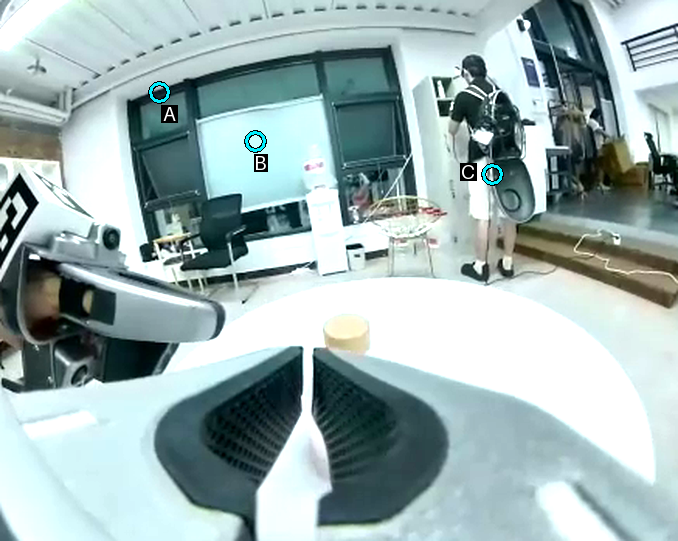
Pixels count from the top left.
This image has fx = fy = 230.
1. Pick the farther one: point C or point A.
point A
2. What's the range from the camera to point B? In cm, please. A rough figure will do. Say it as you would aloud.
two hundred fifty-two centimetres
